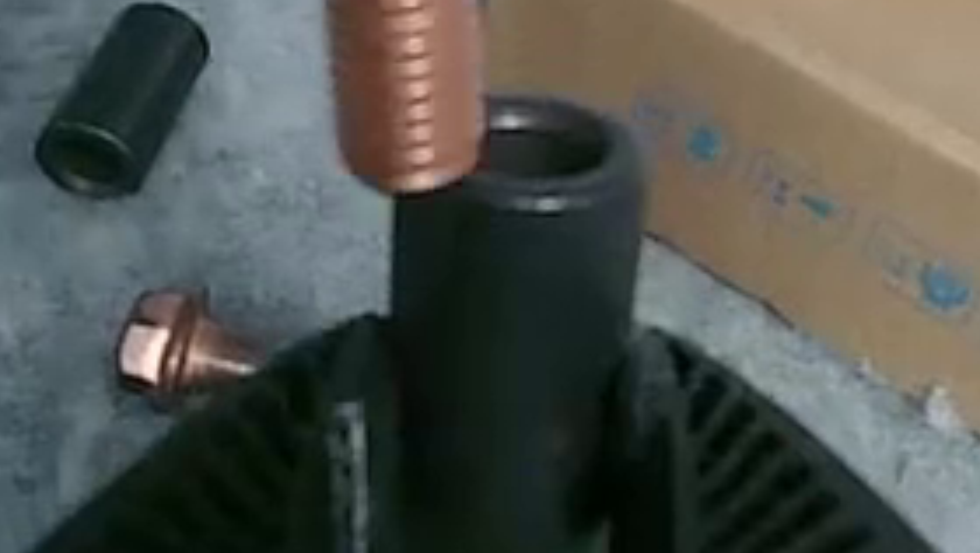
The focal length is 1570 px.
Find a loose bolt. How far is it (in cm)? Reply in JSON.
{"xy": [169, 344], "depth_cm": 22.9}
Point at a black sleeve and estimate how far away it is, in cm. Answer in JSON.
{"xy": [516, 246], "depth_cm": 11.6}
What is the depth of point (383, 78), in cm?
10.1
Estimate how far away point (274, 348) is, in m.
0.247
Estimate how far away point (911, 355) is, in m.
0.256
